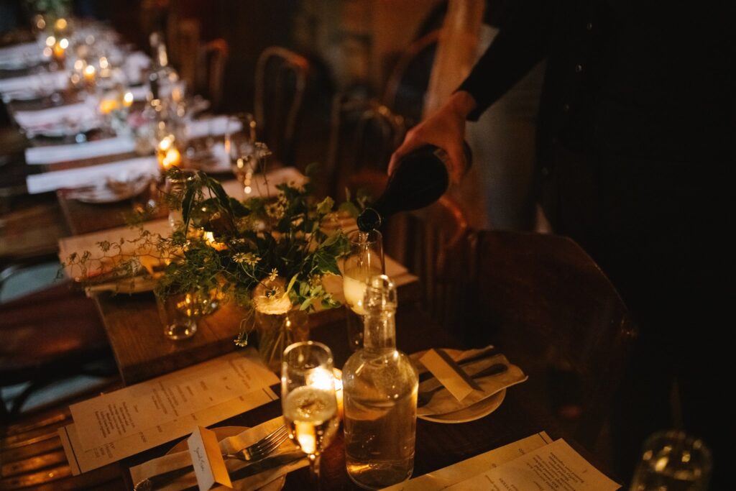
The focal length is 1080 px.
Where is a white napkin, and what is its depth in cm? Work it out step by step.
Position in the image: (90, 175)
Edge pixels: (26, 185), (157, 164)
Size in the image = √((157 − 26)² + (185 − 164)²) = 133 px
Physical size ≈ 28.9 cm
Distance from the camera = focal length × physical size / size in the image = 1080 × 28.9 / 133 = 234.7 cm
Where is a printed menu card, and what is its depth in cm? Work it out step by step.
Position in the image: (164, 408)
Edge pixels: (65, 446), (269, 370)
Size in the image = √((269 − 65)² + (446 − 370)²) = 218 px
Physical size ≈ 30.3 cm
Distance from the camera = focal length × physical size / size in the image = 1080 × 30.3 / 218 = 150.1 cm
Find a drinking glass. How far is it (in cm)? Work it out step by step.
Position in the image: (360, 277)
Edge pixels: (351, 348), (367, 232)
Size in the image = √((367 − 351)² + (348 − 232)²) = 117 px
Physical size ≈ 16.6 cm
Distance from the camera = focal length × physical size / size in the image = 1080 × 16.6 / 117 = 153.2 cm
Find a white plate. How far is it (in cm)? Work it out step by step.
Position in the image: (464, 411)
Edge pixels: (409, 357), (485, 416)
Size in the image = √((485 − 409)² + (416 − 357)²) = 96 px
Physical size ≈ 13.2 cm
Distance from the camera = focal length × physical size / size in the image = 1080 × 13.2 / 96 = 148.5 cm
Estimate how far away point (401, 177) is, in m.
1.573
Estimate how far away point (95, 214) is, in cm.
211.1
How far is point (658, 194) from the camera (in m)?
1.875
